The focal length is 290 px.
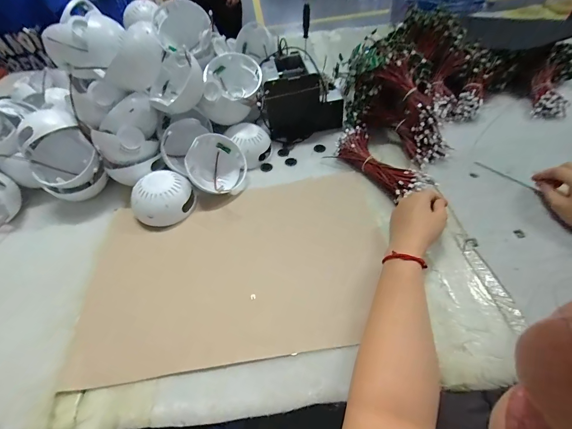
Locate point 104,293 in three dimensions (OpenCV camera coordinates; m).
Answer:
(-0.287, 0.124, 0.461)

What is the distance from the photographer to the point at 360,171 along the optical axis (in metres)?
0.588

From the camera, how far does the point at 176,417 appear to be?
13.74 inches

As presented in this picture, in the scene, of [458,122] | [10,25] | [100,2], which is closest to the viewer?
[458,122]

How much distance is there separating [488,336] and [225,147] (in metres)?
0.537

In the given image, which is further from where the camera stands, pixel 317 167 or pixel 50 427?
pixel 317 167

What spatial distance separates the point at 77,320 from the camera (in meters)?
0.438

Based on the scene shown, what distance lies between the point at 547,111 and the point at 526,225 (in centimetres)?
39.5

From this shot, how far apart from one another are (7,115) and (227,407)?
0.649 meters

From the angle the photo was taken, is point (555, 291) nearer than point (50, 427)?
No

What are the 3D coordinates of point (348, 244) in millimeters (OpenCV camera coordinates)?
(111, 53, 519)

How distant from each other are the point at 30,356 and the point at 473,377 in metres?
0.586

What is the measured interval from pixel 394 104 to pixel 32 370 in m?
0.768

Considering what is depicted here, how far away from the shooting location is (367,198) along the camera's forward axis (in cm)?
55.7

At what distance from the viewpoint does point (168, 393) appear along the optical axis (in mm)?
364

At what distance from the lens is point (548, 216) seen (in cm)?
48.8

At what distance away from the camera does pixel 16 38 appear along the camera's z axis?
1.075 meters

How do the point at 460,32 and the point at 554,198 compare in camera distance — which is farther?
the point at 460,32

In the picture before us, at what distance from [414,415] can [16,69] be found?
1.617m

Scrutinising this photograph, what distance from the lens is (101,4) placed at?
167.8cm

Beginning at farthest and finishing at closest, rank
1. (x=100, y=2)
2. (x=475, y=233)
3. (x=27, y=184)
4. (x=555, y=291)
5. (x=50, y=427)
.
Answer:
1. (x=100, y=2)
2. (x=27, y=184)
3. (x=475, y=233)
4. (x=555, y=291)
5. (x=50, y=427)

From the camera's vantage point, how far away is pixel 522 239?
47.9 centimetres

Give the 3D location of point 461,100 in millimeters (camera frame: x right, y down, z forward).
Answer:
(411, -268, 685)
